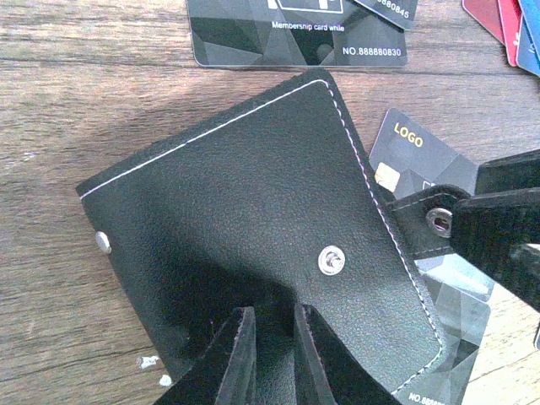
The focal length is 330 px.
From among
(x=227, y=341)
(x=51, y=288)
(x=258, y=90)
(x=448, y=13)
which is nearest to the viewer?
(x=227, y=341)

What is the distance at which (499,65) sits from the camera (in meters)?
0.15

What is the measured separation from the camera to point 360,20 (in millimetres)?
125

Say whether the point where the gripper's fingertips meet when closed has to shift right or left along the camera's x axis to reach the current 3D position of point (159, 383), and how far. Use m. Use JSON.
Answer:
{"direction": "left", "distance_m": 0.036}

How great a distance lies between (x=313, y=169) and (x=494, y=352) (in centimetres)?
13.2

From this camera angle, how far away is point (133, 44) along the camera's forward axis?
0.324 ft

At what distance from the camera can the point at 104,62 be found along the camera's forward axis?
3.77 inches

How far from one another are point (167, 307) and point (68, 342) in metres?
0.03

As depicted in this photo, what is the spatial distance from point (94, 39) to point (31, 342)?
0.287 ft

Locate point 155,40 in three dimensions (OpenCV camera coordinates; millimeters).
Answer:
(-36, -51, 101)

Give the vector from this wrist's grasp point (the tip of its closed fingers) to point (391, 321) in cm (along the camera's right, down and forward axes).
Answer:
(3.6, 0.1, 0.8)

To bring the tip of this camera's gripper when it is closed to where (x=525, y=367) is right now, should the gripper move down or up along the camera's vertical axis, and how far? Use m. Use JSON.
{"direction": "down", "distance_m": 0.043}

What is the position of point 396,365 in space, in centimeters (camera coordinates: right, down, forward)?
(3.9, 5.1, 10.3)

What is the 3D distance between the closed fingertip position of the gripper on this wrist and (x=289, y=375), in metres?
0.02

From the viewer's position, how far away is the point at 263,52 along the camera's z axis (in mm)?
112

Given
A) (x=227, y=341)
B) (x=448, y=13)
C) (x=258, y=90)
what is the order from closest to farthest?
1. (x=227, y=341)
2. (x=258, y=90)
3. (x=448, y=13)

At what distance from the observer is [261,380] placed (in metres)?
0.10

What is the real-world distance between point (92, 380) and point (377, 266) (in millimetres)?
91

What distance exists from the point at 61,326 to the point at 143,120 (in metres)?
0.06

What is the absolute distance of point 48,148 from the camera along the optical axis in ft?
0.30

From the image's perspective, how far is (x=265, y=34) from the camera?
0.368 feet

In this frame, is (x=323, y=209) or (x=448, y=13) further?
(x=448, y=13)

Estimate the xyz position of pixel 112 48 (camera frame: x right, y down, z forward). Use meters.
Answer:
(-0.048, -0.046, 0.097)

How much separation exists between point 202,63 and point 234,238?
0.06m

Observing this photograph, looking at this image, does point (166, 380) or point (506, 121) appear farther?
point (506, 121)

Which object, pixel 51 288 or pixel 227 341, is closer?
pixel 227 341

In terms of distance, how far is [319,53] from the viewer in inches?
4.69
